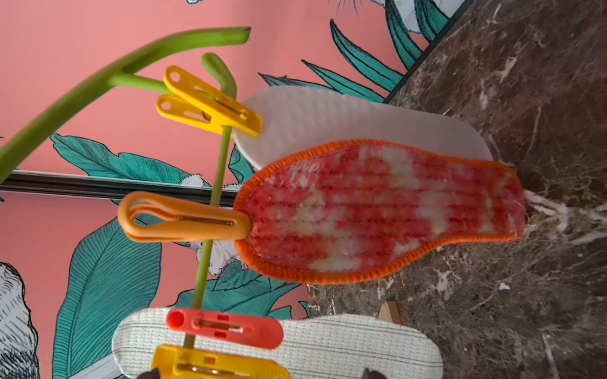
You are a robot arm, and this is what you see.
- How much farther into the scene does point (461,265) lie than point (355,257) in cm? Use a full sentence.
- The offset in depth of point (461,265) relative to point (355,257) is 15.8 cm.
- Determine whether point (475,236) is positioned at a distance of less than 10 cm from the camera. (Y/N)
- N.
- How far away does point (454,165) sit from the point where this was shot in cm? Use a full sentence.
- From the viewpoint of this photo, point (454,165) is 22.5 cm away.
